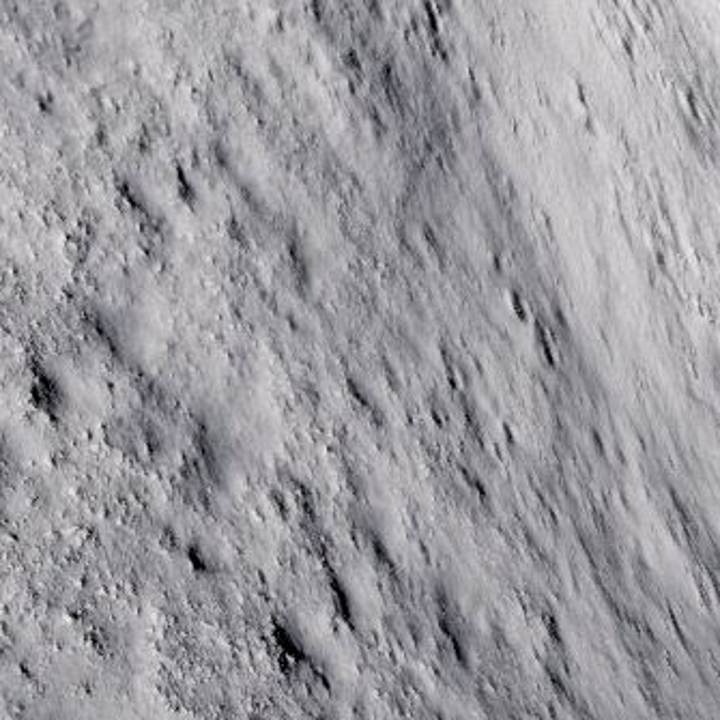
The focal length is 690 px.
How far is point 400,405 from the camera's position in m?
10.9

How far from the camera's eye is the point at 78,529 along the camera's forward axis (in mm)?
5887

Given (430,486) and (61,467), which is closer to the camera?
(61,467)

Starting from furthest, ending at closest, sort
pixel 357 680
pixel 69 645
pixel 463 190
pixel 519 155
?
1. pixel 519 155
2. pixel 463 190
3. pixel 357 680
4. pixel 69 645

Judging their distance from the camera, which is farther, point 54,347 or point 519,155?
point 519,155

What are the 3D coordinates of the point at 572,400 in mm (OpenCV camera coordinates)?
(4318, 999, 15515)

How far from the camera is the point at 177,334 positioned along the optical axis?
8.16 meters

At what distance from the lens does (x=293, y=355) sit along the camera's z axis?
9523 mm

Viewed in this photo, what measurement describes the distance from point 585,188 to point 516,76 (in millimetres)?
3650

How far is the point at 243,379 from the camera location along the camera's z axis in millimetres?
8599

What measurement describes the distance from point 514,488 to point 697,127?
86.4 feet

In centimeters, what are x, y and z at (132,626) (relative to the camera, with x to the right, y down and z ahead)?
(-206, 243, 575)

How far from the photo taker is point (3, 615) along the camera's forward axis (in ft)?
16.3

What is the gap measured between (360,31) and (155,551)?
12.8 metres

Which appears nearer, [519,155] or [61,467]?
[61,467]

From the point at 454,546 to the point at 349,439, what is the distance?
2273 mm

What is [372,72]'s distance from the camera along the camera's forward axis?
15.4 metres

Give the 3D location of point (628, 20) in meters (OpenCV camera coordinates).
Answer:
(10.34, -13.22, 33.07)

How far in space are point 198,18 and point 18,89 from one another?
4.34 meters

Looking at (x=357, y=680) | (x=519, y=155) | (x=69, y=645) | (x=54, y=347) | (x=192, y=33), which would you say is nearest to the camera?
(x=69, y=645)

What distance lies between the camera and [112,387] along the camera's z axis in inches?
278

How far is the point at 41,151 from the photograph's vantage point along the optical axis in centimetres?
803

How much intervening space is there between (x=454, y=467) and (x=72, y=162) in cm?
697
